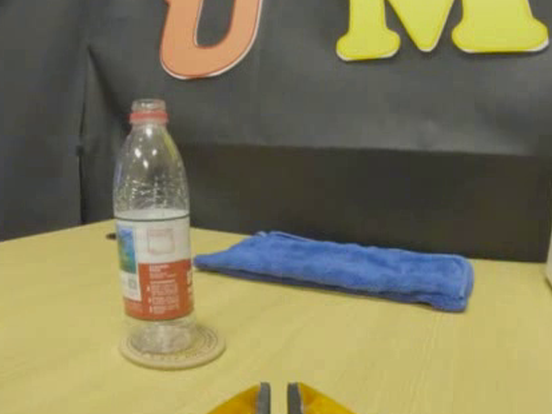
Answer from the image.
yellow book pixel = no yellow book in view
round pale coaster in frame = yes
